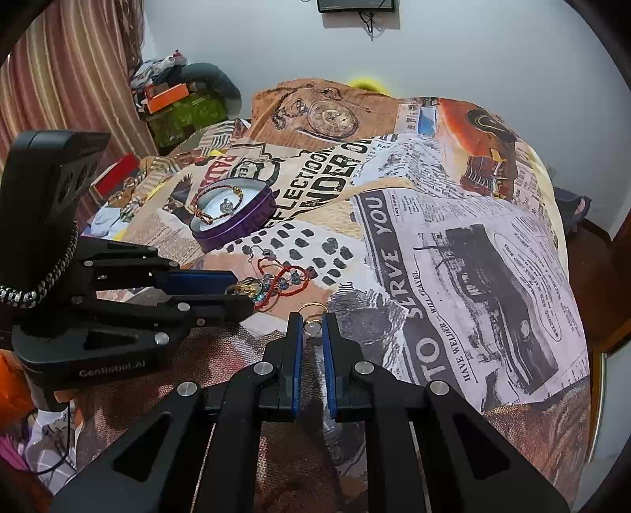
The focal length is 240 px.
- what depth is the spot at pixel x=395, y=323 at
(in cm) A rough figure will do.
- 14 cm from the camera.
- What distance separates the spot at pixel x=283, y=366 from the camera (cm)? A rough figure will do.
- Approximately 8 cm.
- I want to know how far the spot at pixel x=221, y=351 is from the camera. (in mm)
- 132 mm or so.
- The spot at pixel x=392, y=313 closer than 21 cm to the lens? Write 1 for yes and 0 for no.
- 1
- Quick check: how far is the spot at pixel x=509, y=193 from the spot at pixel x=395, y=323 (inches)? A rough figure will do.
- Close to 15 in.
